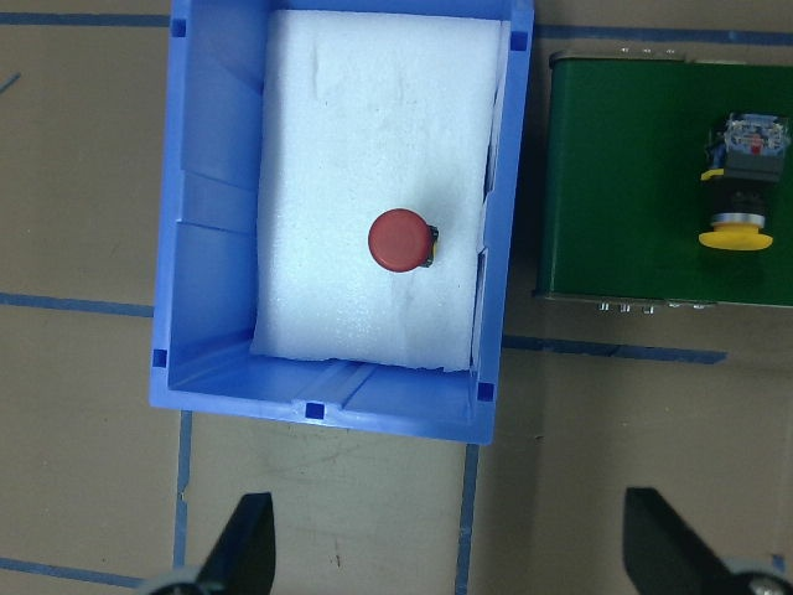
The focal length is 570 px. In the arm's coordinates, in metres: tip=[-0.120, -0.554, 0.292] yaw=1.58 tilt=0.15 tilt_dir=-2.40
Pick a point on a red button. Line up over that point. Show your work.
Red button: pixel (400, 236)
Where the gripper would land: (455, 376)
Offset right in the picture: about -0.029 m
Offset up in the picture: about 0.095 m
Picture right, in the arm's axes = (cos(yaw), sin(yaw)) = (cos(1.58), sin(1.58)) = (-0.009, 1.000)
Picture up, in the arm's axes = (-sin(yaw), cos(yaw)) = (-1.000, -0.009)
Move = offset right * picture right + offset up * picture up = -0.029 * (-0.009, 1.000) + 0.095 * (-1.000, -0.009) = (-0.095, -0.030) m
Goal = tip + move = (-0.120, -0.554) + (-0.095, -0.030) = (-0.215, -0.584) m
Length of the move = sqrt((-0.095)^2 + (-0.030)^2) = 0.100 m
Lined up before moving (within 0.02 m)? 0.100 >= 0.02, so no
